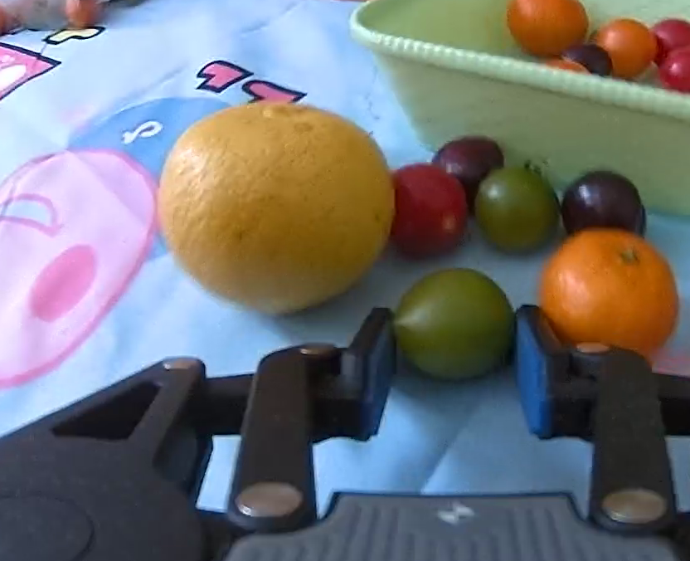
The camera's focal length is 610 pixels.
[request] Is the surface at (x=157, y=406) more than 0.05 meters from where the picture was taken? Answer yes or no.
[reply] Yes
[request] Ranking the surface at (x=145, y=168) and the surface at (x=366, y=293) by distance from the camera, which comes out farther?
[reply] surface at (x=145, y=168)
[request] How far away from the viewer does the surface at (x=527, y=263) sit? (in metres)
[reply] 0.185
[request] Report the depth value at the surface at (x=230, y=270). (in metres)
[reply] 0.150
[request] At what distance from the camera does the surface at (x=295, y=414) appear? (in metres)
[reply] 0.083
